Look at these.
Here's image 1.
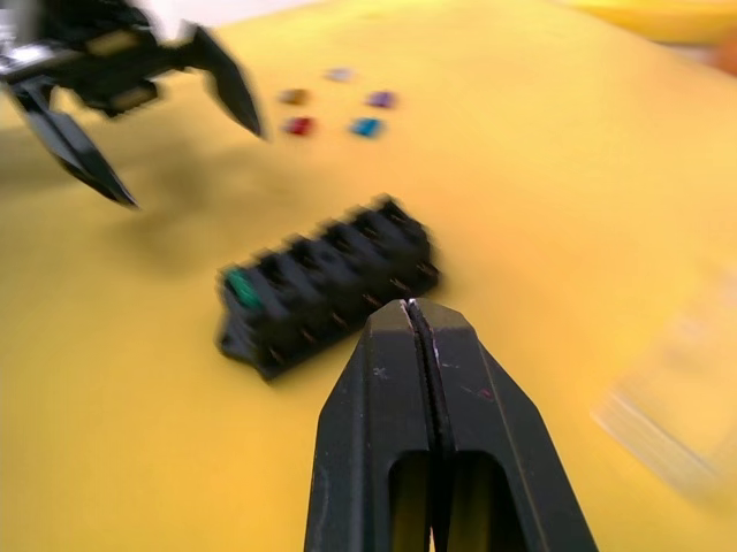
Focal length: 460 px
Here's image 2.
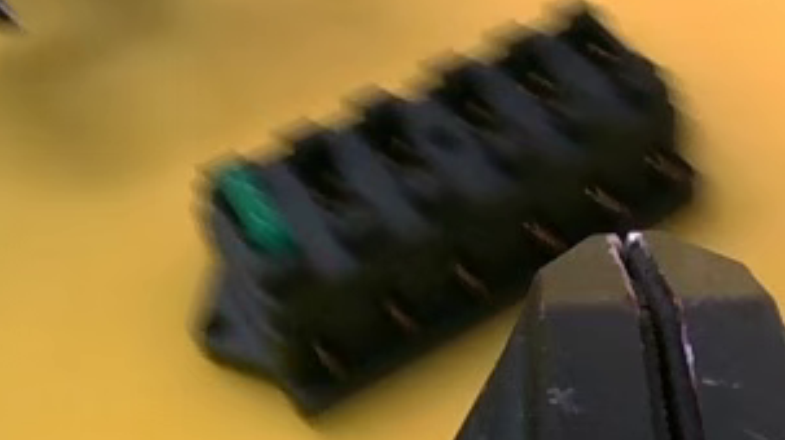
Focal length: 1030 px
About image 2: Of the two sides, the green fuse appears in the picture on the left.
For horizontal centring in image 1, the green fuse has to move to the right.
